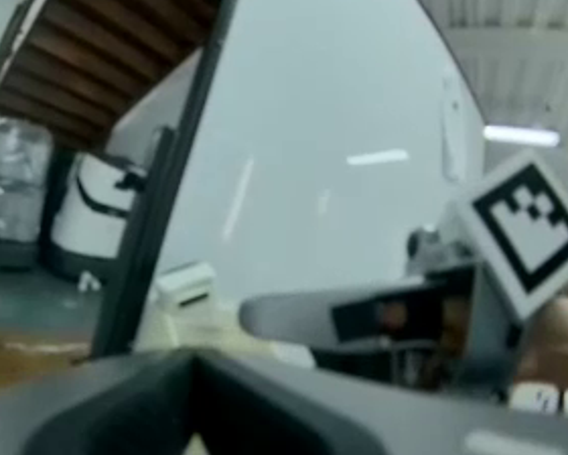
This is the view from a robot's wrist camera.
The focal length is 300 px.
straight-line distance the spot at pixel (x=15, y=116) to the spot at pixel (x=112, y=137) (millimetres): 1068
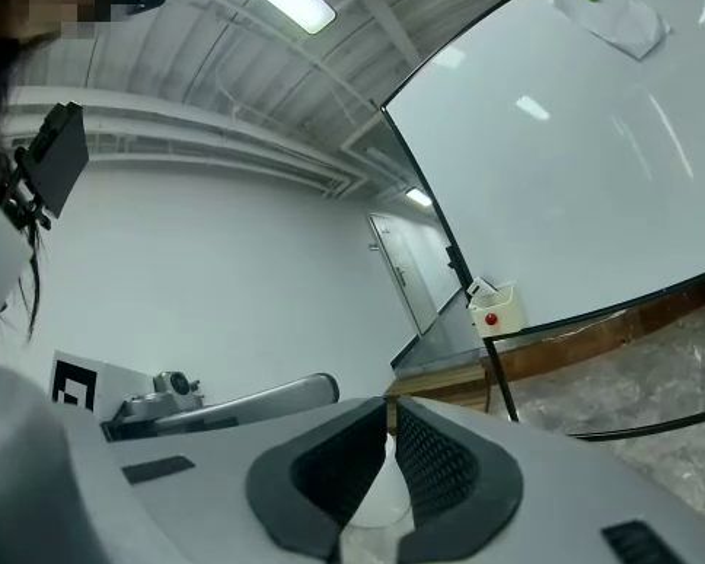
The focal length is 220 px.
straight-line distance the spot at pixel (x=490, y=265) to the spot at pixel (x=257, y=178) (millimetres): 2269
